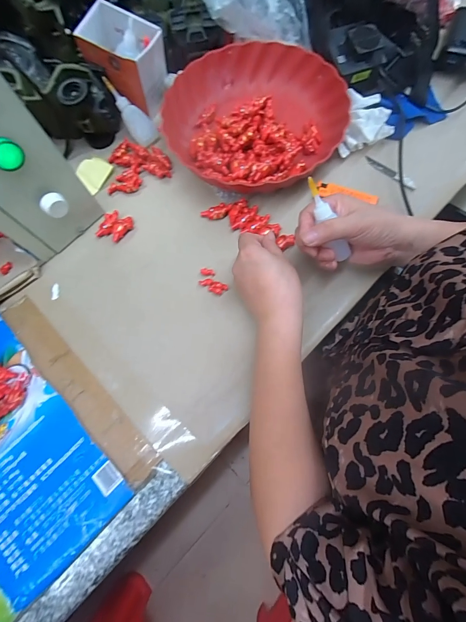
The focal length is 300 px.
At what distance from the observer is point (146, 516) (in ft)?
1.012

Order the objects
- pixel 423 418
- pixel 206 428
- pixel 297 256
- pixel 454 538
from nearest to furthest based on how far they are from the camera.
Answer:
pixel 454 538 → pixel 423 418 → pixel 206 428 → pixel 297 256

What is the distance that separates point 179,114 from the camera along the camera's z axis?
436 millimetres

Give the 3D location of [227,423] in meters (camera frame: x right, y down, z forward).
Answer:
(-0.006, 0.123, 0.326)

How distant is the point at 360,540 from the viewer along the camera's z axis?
7.36 inches

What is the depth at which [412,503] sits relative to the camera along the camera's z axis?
169mm

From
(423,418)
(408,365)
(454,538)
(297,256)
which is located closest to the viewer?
(454,538)

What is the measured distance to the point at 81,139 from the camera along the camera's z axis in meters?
0.466

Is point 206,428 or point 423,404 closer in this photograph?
point 423,404

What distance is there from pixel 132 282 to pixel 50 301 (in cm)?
10.8

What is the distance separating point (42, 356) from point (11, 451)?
10.6 cm

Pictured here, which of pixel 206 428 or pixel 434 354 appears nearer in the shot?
pixel 434 354

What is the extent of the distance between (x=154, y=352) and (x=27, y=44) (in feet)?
1.740

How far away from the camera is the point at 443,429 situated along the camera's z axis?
0.558ft

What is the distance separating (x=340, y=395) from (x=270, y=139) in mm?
351

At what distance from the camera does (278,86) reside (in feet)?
1.491

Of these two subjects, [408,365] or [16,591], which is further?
[16,591]

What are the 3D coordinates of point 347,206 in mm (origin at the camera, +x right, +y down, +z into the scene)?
(121, -110, 314)

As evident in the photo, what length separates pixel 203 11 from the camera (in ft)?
1.429

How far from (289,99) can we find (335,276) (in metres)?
0.299

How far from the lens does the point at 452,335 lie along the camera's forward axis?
20.0cm

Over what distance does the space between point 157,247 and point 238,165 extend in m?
0.153

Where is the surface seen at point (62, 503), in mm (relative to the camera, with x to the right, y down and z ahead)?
(-176, 198, 306)
